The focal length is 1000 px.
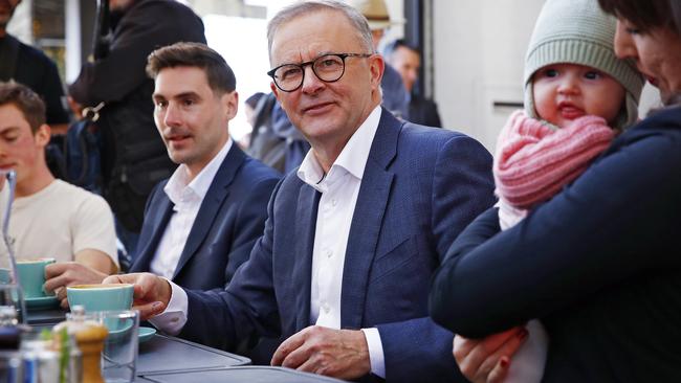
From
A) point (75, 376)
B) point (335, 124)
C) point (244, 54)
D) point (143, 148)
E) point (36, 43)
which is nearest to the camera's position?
point (75, 376)

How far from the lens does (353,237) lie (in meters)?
2.13

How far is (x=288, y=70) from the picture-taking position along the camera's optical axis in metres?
2.36

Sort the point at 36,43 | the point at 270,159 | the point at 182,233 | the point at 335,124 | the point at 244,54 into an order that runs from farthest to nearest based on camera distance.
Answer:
the point at 36,43, the point at 244,54, the point at 270,159, the point at 182,233, the point at 335,124

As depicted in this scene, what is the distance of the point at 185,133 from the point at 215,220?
418 millimetres

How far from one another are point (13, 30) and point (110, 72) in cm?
713

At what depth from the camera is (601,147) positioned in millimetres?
1478

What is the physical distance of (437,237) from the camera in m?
2.06

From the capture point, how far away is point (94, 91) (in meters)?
3.83

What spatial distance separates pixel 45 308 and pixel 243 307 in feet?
1.57

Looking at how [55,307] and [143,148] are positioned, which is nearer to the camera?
[55,307]

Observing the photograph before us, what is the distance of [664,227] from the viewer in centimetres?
131

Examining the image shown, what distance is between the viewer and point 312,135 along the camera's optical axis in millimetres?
2314

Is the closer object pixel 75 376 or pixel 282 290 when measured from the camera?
pixel 75 376

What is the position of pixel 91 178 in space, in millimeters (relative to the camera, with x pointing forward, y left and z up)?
(3906, 969, 51)

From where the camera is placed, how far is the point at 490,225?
1.57 metres

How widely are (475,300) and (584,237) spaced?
0.19 meters

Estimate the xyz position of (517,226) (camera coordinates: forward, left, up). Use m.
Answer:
(1.41, -0.25, -0.05)

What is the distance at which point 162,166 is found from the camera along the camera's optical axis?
12.7 feet

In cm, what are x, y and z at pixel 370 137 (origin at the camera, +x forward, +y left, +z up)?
(228, -7, 12)

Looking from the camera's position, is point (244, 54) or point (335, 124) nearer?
point (335, 124)

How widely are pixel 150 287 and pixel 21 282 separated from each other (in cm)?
46

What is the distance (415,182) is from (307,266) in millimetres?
321
